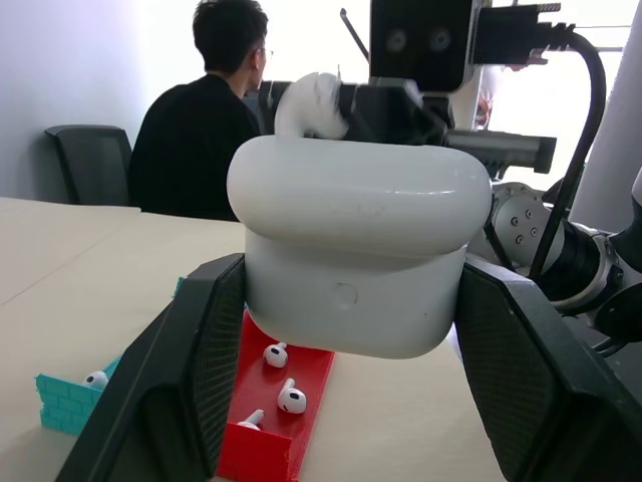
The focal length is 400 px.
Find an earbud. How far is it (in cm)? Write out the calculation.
Position in the image: (291, 402)
Opposite edges: (280, 391), (306, 404)
Apparent span = sqrt((306 - 280)^2 + (404 - 391)^2) = 29 px
Physical span ≈ 2.1 cm
Depth = focal length * physical span / apparent span = 400 * 2.1 / 29 = 29.0 cm
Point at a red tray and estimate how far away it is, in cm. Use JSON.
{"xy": [266, 456], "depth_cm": 20.6}
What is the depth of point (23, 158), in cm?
91.2
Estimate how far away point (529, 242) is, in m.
0.235
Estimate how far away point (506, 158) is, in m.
0.151
